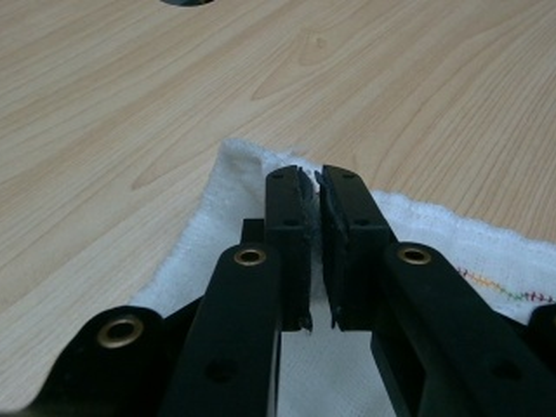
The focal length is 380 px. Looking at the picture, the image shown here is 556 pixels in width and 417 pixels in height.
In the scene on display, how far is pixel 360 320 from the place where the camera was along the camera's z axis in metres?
0.084

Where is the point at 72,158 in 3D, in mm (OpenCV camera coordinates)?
(-93, -22, 172)

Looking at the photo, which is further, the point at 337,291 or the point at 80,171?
the point at 80,171

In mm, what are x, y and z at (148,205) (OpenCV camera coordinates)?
(-55, -1, 163)

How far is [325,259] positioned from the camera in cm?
9.6

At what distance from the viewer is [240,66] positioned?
0.209 meters

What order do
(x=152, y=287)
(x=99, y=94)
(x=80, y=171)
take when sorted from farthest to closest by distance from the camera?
(x=99, y=94), (x=80, y=171), (x=152, y=287)

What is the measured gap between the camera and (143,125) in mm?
184

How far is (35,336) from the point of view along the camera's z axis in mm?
134

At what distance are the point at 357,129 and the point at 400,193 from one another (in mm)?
42

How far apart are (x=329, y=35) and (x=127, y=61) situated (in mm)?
118

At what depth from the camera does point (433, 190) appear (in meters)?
0.177

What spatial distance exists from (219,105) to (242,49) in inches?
1.78

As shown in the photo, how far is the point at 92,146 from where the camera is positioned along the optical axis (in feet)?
0.578

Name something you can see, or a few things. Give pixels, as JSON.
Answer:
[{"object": "cloth", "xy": [264, 171]}]

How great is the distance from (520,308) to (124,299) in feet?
0.511

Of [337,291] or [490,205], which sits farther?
[490,205]

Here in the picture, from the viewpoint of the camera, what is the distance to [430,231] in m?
0.164
